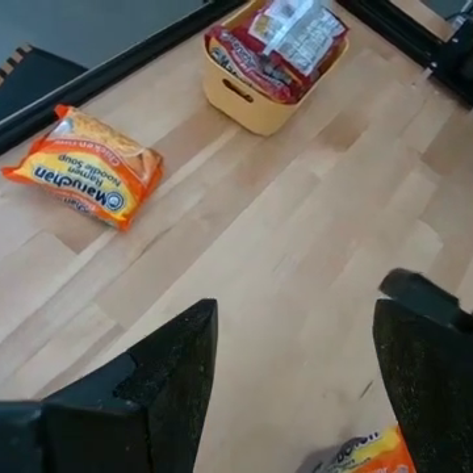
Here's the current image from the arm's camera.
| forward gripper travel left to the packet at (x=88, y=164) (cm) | 35 |
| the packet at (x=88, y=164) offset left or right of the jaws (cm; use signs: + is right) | -19 |
